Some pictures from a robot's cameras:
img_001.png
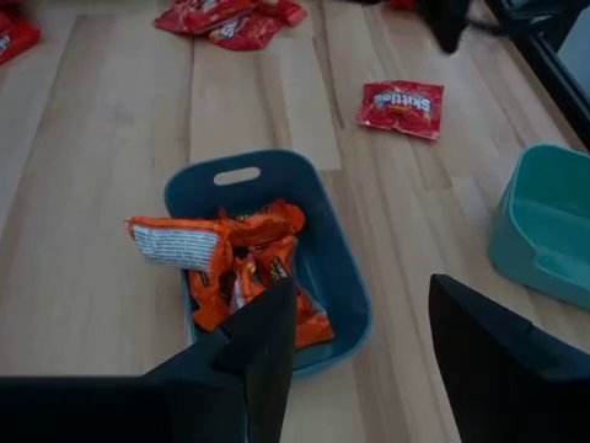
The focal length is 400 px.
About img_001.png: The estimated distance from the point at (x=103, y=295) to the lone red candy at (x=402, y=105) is 310 mm.
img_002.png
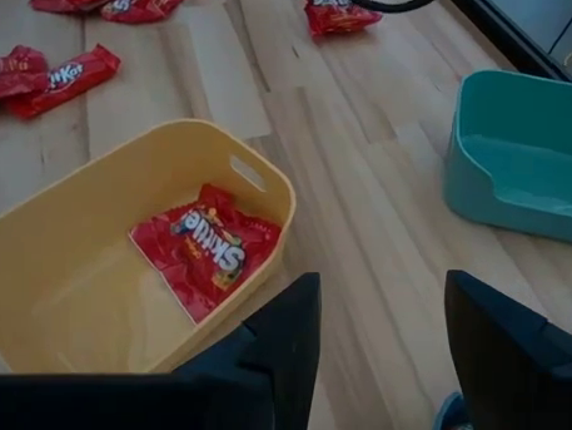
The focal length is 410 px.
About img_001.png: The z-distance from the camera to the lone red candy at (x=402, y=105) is 390 mm.
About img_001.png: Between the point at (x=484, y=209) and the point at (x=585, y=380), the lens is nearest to the point at (x=585, y=380).
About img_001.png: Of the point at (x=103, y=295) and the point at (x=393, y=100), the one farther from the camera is the point at (x=393, y=100).
